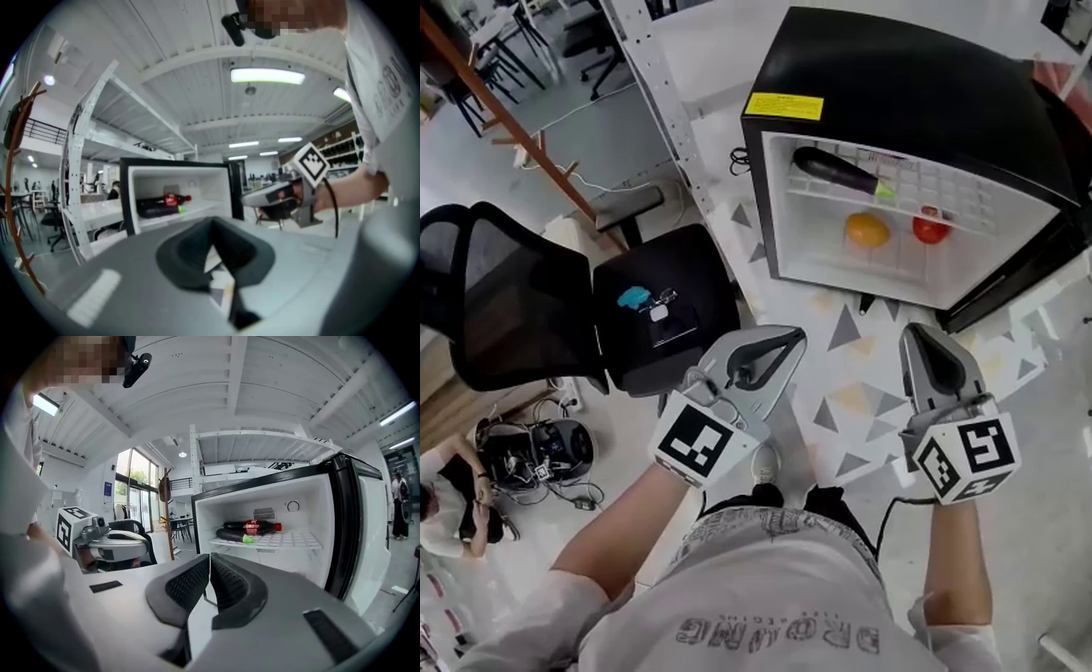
Question: What's the spatial distance between the cola bottle @ column 260, row 527 and the eggplant @ column 232, row 535?
[a] 58 mm [b] 108 mm [c] 31 mm [d] 203 mm
Answer: [b] 108 mm

Question: What's the spatial distance between the surface at column 142, row 532 and the surface at column 222, row 516?
[a] 1385 mm [b] 459 mm [c] 797 mm
Answer: [c] 797 mm

Question: What's the spatial distance between the surface at column 182, row 472 and the surface at column 134, row 452?
[a] 3217 mm [b] 1869 mm [c] 1086 mm [d] 5537 mm
Answer: [a] 3217 mm

